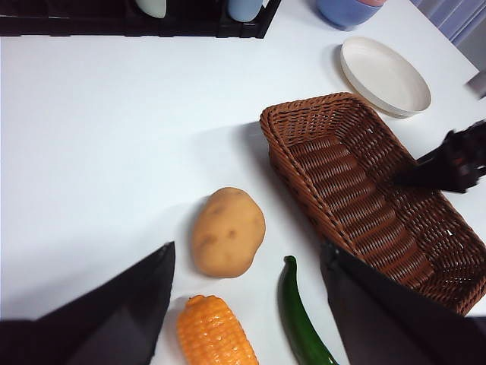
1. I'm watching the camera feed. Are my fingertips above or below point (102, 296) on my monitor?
above
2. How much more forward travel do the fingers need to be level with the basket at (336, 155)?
14 inches
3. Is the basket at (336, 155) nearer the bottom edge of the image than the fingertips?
no
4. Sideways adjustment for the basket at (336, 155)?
right: 5 inches
